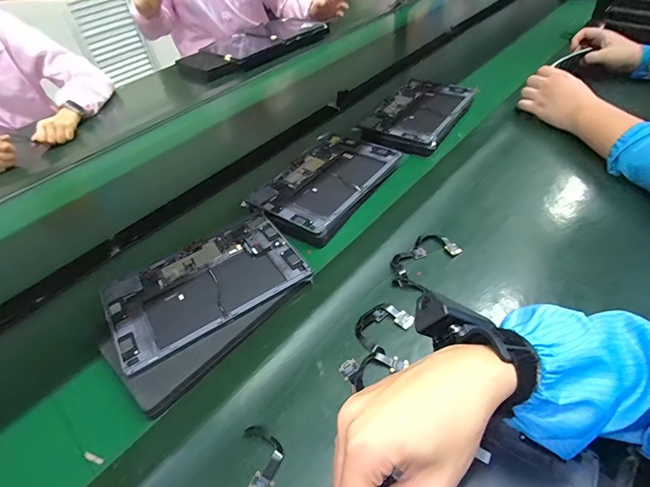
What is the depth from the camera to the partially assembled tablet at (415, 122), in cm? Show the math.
Opposite edges: (356, 127), (474, 92)
True size across the view ≈ 27.2 cm
Apparent size = √((474 - 356)² + (127 - 92)²) = 123 px
Focal length ≈ 370 px
Distance from the camera = focal length · true size / apparent size = 370 · 27.2 / 123 = 81.8 cm
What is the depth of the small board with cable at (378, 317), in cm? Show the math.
Opposite edges: (357, 339), (405, 311)
True size across the view ≈ 7.1 cm
Apparent size = √((405 - 357)² + (339 - 311)²) = 56 px
Distance from the camera = focal length · true size / apparent size = 370 · 7.1 / 56 = 46.9 cm
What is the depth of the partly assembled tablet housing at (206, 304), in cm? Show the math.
Opposite edges: (111, 340), (290, 244)
True size across the view ≈ 28.6 cm
Apparent size = √((290 - 111)² + (340 - 244)²) = 203 px
Distance from the camera = focal length · true size / apparent size = 370 · 28.6 / 203 = 52.1 cm
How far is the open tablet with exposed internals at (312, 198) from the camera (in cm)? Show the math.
Opposite edges: (241, 204), (401, 153)
True size across the view ≈ 30.6 cm
Apparent size = √((401 - 241)² + (204 - 153)²) = 168 px
Distance from the camera = focal length · true size / apparent size = 370 · 30.6 / 168 = 67.4 cm
